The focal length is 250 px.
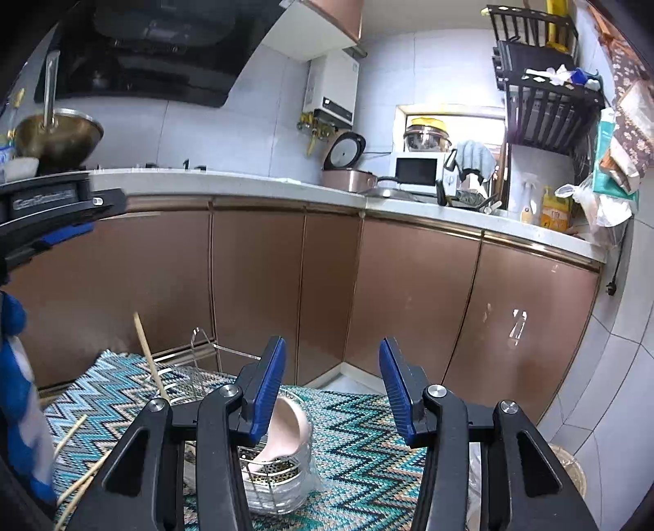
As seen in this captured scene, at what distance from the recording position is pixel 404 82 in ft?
4.016

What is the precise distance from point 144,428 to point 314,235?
2.386 ft

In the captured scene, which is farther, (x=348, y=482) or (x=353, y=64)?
(x=353, y=64)

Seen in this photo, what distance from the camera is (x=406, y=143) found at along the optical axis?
4.279 feet

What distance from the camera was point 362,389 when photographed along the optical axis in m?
1.035

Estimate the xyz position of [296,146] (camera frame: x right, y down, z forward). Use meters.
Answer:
(-0.206, -0.745, 1.268)

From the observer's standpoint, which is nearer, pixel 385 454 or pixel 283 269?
pixel 385 454

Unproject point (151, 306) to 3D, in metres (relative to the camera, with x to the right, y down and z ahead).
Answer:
(-0.366, 0.056, 0.410)

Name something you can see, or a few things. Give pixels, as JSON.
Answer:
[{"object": "wire holder", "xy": [229, 392]}]

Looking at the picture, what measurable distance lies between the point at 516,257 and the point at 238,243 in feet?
2.578

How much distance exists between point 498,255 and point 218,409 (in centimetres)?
81.8

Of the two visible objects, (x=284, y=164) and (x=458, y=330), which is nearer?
(x=458, y=330)

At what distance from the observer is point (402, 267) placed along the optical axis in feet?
2.862

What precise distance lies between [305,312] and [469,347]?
573mm

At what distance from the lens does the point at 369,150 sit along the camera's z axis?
4.768 ft

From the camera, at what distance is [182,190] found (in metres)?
0.404

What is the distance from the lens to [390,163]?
1.387 m

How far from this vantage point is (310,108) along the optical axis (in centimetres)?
116.6
